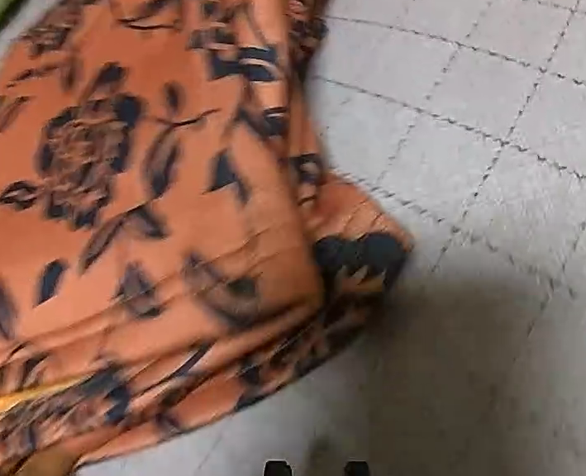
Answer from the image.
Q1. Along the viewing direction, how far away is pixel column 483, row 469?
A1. around 0.117 m

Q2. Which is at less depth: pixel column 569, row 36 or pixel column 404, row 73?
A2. pixel column 569, row 36

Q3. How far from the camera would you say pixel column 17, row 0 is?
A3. around 0.611 m

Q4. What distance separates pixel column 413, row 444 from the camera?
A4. around 0.130 m

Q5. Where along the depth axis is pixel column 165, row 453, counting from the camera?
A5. around 0.172 m

